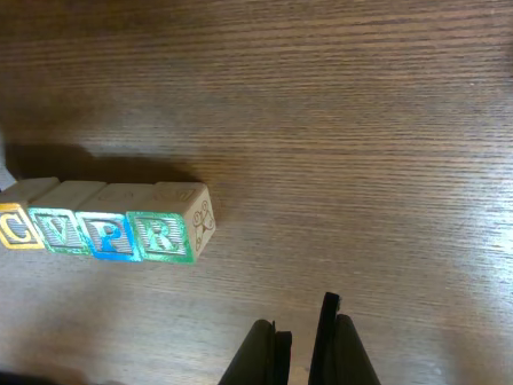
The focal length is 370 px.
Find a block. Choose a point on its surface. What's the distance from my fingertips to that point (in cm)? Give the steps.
Where the fingertips would meet: pixel (276, 340), depth ≈ 9.5 cm
Block: pixel (4, 210), depth ≈ 19.7 cm
Forward = object depth − fingertip depth = 19.7 − 9.5 = 10.2 cm
Right of the fingertips ≈ -14.6 cm
Down from the fingertips ≈ -3.1 cm
Total distance = √(forward² + right² + down²) = √(10.2² + (-14.6)² + (-3.1)²) = 18.1 cm
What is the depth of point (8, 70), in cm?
18.7
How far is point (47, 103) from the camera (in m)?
0.19
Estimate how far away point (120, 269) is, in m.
0.25
